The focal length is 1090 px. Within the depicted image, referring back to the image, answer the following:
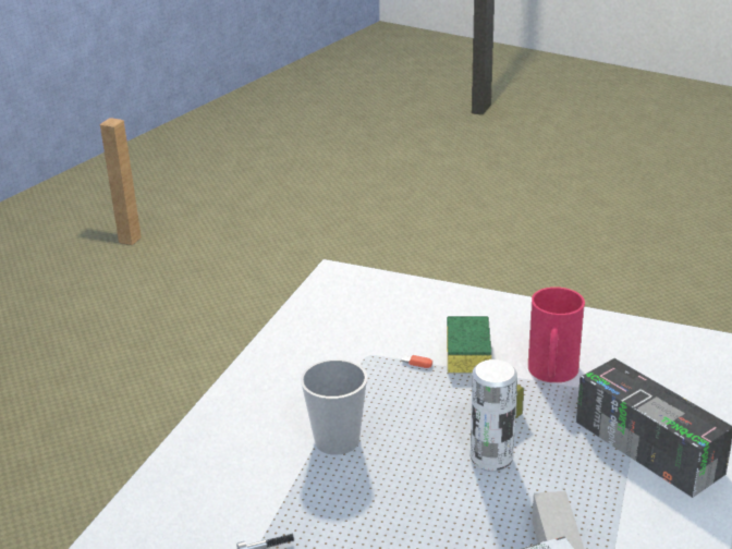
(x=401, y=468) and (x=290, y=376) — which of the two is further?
(x=290, y=376)

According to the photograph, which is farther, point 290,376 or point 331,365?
point 290,376

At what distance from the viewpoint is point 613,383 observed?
4.429 feet

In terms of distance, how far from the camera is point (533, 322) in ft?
4.788

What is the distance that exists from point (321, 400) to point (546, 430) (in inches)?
11.79

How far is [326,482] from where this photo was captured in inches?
52.02

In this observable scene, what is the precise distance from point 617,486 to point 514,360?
0.929 feet

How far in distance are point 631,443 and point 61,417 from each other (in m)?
1.608

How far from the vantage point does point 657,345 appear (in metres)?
1.550

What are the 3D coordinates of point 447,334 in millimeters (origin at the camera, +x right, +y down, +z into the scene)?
(114, 85, 1528)

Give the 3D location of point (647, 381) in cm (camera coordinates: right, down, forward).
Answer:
(35.1, 13.4, 135.2)

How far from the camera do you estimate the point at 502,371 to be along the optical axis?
4.190ft

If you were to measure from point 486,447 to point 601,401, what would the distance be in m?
0.162

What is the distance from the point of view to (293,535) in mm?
1225

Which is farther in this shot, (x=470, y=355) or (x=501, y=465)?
(x=470, y=355)

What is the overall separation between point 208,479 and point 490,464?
13.49 inches

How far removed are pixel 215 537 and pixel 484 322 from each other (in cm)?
50.9

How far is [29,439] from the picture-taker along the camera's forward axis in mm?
2493

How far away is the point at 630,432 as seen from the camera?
4.349ft

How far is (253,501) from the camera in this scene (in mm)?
1296

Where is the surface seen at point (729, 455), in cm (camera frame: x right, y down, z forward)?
(43.4, 21.7, 129.2)
